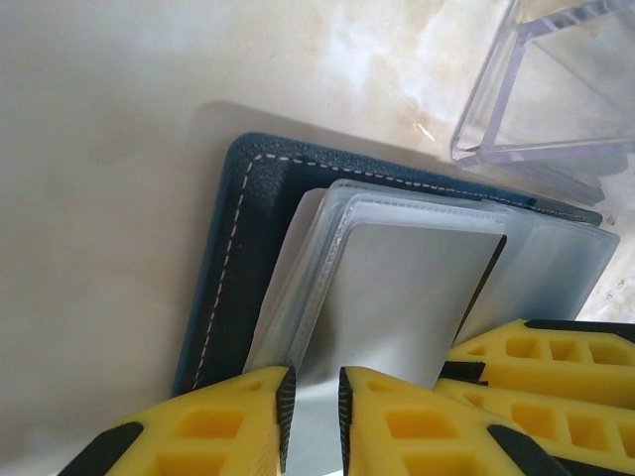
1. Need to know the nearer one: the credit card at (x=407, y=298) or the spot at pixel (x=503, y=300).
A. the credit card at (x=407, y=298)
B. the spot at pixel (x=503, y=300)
A
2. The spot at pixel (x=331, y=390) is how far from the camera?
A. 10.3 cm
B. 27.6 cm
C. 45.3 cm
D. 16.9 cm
A
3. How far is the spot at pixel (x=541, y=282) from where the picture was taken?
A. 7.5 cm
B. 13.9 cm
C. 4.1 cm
B
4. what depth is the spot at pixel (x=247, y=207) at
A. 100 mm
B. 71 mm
B
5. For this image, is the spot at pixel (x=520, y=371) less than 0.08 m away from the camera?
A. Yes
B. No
B
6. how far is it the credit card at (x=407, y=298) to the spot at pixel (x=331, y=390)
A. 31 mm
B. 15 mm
A
